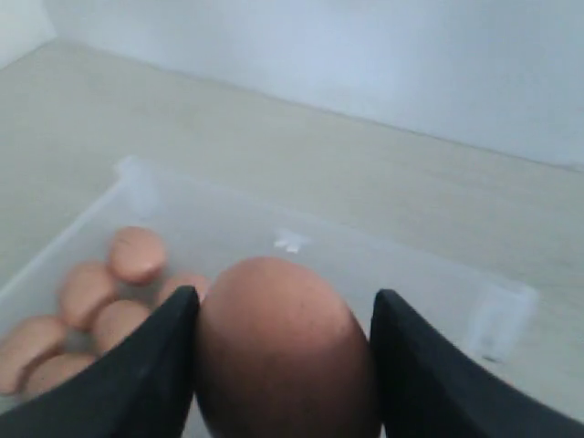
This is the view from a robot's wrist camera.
the pinkish-brown oval egg at (137, 251) z-depth = 36.8cm.
the pinkish-brown oval egg at (137, 251) - width = 4.5cm.
